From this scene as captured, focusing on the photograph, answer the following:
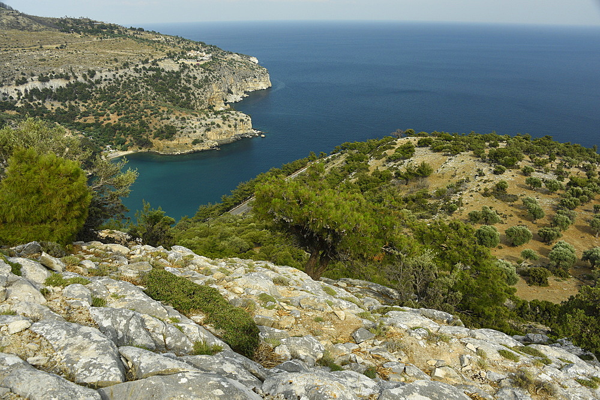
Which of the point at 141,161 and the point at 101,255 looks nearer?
the point at 101,255

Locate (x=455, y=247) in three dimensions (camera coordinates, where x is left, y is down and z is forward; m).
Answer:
(-7.58, 2.31, 15.64)

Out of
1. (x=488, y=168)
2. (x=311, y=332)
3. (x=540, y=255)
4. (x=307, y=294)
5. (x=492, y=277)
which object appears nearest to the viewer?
(x=311, y=332)

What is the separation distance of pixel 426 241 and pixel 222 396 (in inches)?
565

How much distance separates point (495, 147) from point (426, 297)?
3725cm

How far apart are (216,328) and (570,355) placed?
9260 mm

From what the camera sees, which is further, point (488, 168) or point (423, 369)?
point (488, 168)

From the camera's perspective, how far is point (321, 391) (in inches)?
192

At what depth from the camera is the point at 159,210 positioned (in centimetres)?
2112

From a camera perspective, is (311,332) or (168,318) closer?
(168,318)

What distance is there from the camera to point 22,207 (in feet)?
35.3

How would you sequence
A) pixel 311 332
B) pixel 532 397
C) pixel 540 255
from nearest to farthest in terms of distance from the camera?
1. pixel 532 397
2. pixel 311 332
3. pixel 540 255

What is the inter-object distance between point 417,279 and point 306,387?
10056mm

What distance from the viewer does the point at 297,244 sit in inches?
659

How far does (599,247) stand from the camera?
22.6 meters

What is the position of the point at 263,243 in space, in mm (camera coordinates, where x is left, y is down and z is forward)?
(2980, 3489, 25938)

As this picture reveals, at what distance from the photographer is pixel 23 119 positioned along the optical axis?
77438 millimetres

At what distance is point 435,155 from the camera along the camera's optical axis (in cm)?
4381

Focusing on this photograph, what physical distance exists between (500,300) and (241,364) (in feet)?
41.6

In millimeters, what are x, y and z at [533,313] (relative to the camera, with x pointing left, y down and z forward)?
(-11137, 5418, 15344)

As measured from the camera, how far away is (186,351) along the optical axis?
239 inches

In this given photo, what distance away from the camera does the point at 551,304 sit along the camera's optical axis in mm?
15680

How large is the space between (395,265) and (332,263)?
177 inches
